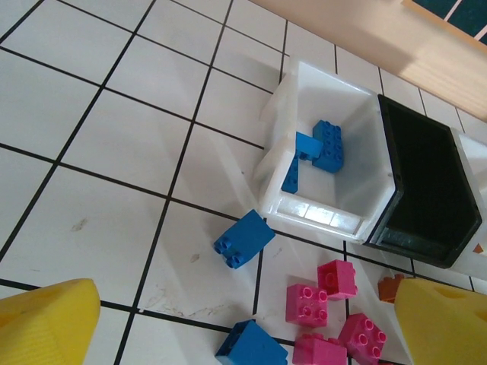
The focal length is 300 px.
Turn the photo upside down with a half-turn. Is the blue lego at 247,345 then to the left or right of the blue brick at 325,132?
Right
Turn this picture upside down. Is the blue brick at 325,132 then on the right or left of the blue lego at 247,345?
Left
